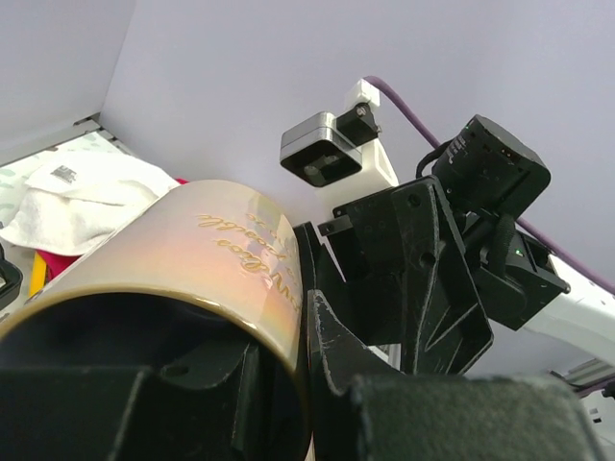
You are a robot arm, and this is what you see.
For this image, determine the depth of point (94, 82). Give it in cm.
64.1 centimetres
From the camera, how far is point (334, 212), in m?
0.258 metres
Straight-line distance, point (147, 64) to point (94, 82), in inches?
3.7 inches
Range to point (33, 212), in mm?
444 millimetres
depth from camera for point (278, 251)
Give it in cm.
12.8 centimetres
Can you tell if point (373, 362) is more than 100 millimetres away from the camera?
no
